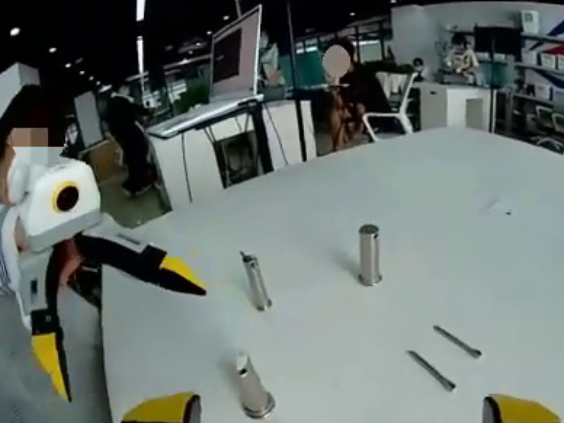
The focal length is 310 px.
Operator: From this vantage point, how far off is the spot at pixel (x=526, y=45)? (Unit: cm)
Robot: 329 centimetres
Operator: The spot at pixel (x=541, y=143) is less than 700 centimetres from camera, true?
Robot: yes
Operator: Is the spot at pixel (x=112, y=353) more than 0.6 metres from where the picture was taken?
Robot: no
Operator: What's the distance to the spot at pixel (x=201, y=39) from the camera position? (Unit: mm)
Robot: 4508 millimetres
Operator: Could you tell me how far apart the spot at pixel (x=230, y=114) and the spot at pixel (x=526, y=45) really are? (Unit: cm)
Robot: 537 centimetres
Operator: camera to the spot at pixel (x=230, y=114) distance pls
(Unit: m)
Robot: 0.74 metres
